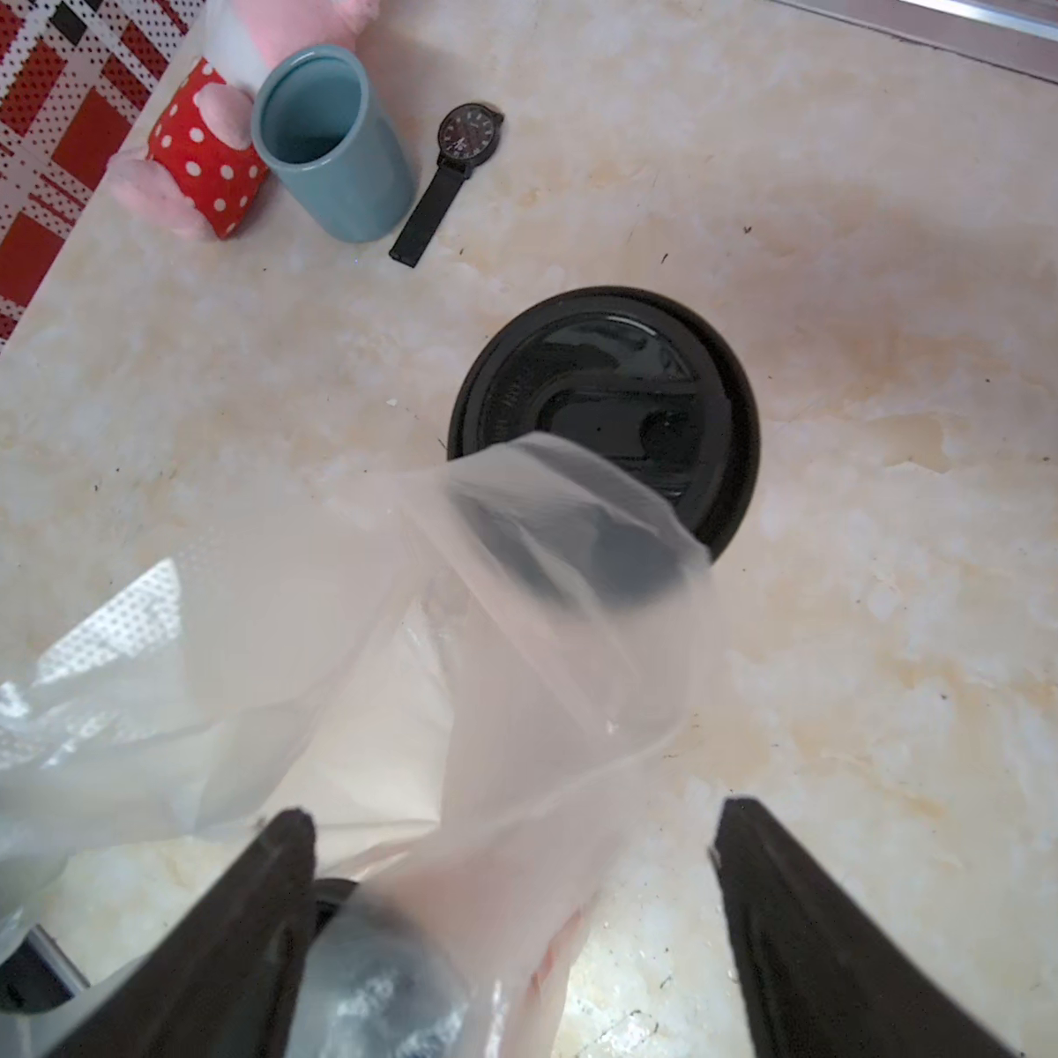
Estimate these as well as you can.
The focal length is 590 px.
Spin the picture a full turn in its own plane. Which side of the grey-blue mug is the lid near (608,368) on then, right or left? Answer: right
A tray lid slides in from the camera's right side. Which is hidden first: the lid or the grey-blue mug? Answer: the lid
